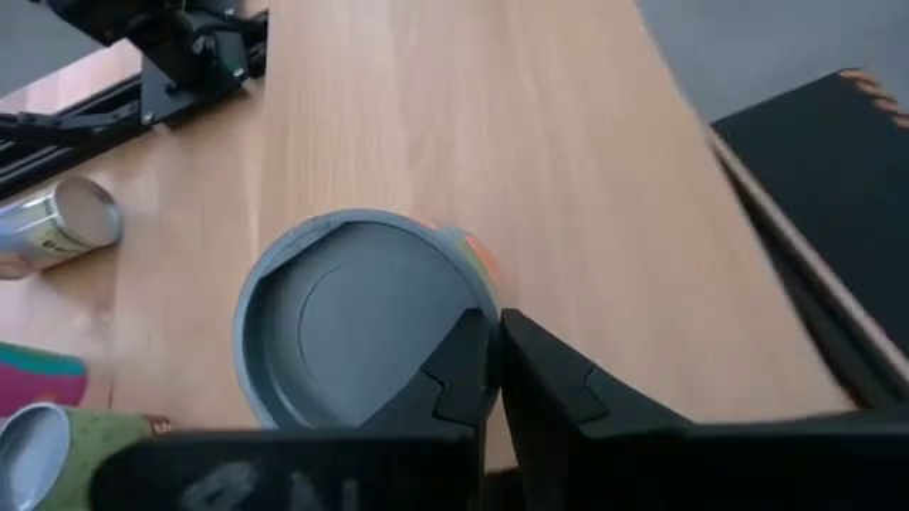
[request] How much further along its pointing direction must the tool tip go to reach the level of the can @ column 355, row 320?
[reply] 7 mm
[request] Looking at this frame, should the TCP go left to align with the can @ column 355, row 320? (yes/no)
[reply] Yes
